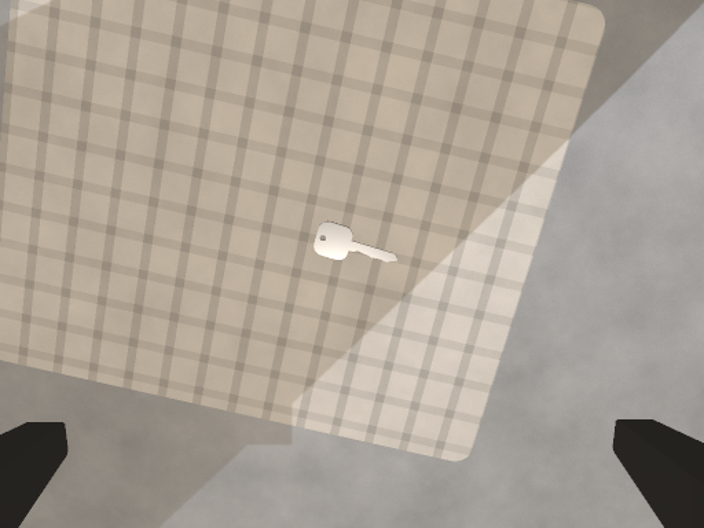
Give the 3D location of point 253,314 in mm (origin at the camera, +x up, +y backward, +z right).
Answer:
(-35, -397, -68)

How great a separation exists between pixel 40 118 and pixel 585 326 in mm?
388

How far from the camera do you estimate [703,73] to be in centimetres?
35.1

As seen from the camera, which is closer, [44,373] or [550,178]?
[550,178]

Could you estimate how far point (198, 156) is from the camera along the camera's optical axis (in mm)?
372

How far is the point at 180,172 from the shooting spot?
14.78 inches

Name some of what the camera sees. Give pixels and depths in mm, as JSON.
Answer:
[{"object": "key", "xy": [344, 244], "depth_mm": 380}]

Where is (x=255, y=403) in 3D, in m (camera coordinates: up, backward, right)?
(-0.101, -0.414, -0.070)

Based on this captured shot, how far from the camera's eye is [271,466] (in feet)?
1.40

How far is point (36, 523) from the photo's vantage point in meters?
0.45

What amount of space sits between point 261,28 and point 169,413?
275 millimetres

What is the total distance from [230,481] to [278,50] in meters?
0.31

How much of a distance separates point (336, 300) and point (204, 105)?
15.4 centimetres

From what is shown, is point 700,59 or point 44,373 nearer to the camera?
point 700,59

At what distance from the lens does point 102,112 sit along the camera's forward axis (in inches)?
14.48

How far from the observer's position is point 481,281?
386 millimetres

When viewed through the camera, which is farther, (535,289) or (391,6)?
(535,289)

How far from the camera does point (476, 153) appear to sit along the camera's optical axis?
1.200 ft
